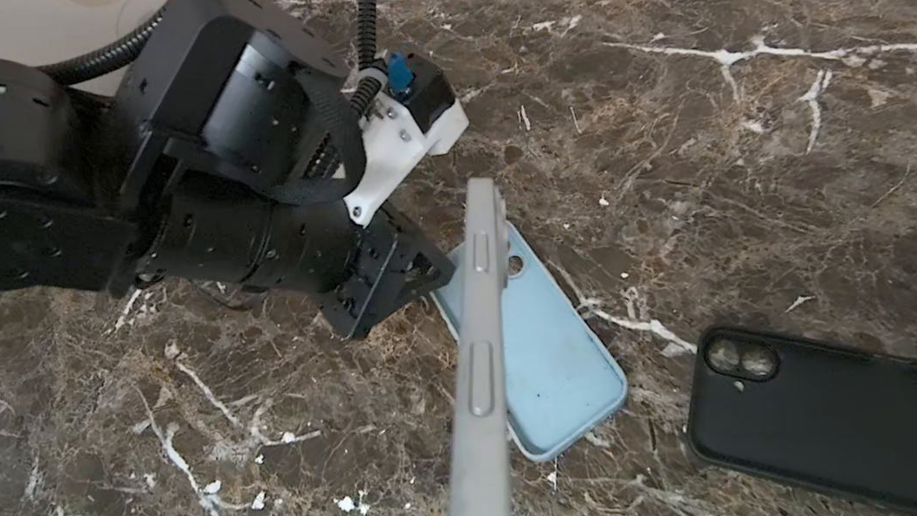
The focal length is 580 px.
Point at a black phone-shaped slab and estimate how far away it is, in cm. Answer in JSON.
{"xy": [856, 425], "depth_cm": 30.0}
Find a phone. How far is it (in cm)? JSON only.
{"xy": [482, 345], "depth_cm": 11.3}
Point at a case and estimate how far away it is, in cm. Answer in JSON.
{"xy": [549, 370], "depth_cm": 36.4}
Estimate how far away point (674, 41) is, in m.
0.47
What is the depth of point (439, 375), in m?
0.38
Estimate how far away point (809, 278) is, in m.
0.35
